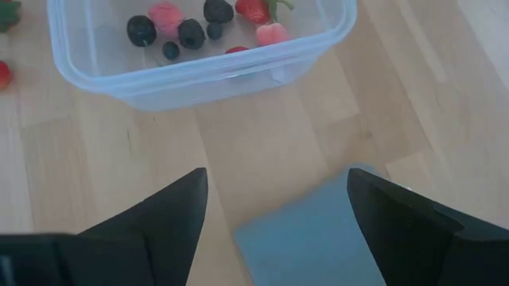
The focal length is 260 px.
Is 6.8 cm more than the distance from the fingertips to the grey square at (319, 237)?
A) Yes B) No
B
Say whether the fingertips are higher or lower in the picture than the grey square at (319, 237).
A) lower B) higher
B
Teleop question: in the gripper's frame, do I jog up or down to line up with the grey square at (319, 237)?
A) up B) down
B
